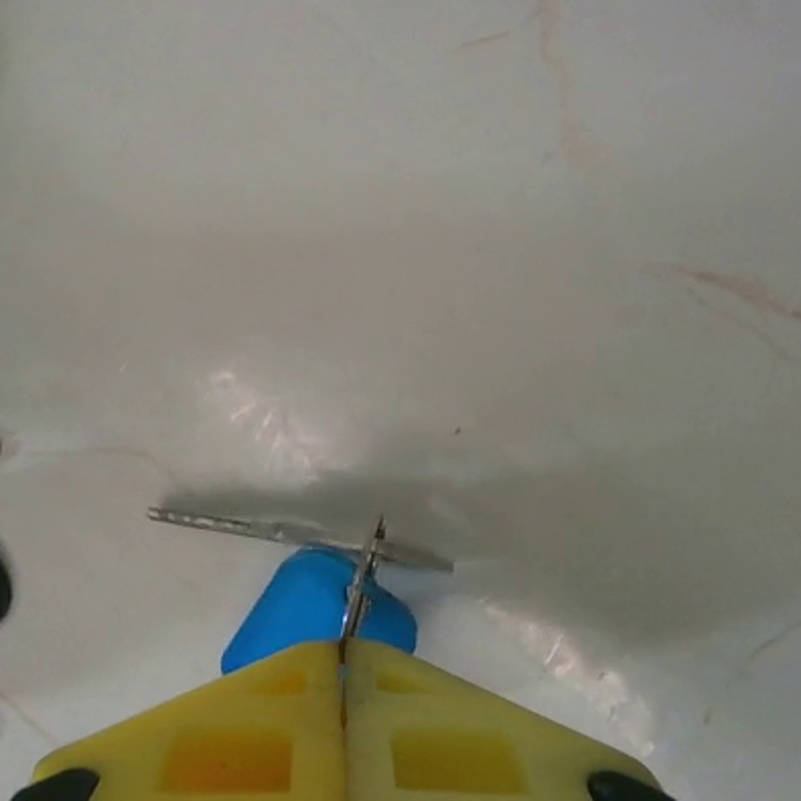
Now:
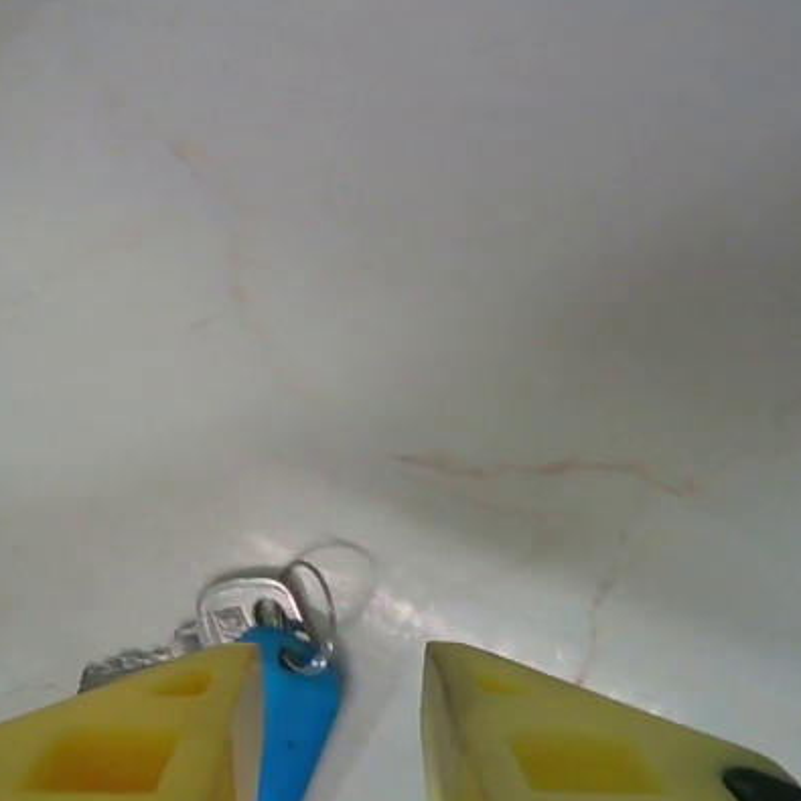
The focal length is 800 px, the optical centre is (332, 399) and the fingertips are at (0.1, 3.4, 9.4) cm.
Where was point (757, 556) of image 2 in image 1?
out of view
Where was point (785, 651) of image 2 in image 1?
out of view
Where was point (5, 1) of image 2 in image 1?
out of view
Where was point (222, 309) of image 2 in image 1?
[516, 27]
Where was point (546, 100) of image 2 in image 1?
out of view
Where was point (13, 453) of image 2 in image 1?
[171, 162]
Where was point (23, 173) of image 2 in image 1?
out of view
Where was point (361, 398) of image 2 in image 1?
[672, 184]
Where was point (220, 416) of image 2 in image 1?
[465, 167]
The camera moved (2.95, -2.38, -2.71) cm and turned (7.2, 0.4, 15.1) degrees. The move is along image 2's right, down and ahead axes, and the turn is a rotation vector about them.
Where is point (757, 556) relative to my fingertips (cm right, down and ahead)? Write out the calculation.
Match in image 1: out of view, so can't triangulate
Depth ≈ 11.2 cm
Right of the camera = (x - centre x) * depth / focal length = (757 - 332) * 11.2 / 800 = 6.0 cm
Down from the camera = (y - centre y) * depth / focal length = (556 - 399) * 11.2 / 800 = 2.2 cm
Offset = (right, down, depth) - fingertips = (6.0, 2.2, 11.2) - (0.1, 3.4, 9.4) = (5.9, -1.2, 1.8) cm
Between the fingers? no
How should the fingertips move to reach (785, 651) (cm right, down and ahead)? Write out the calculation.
Match in image 1: out of view, so can't triangulate
Depth ≈ 11.2 cm
Right of the camera = (x - centre x) * depth / focal length = (785 - 332) * 11.2 / 800 = 6.3 cm
Down from the camera = (y - centre y) * depth / focal length = (651 - 399) * 11.2 / 800 = 3.5 cm
Offset = (right, down, depth) - fingertips = (6.3, 3.5, 11.2) - (0.1, 3.4, 9.4) = (6.2, 0.1, 1.8) cm
Between the fingers? no
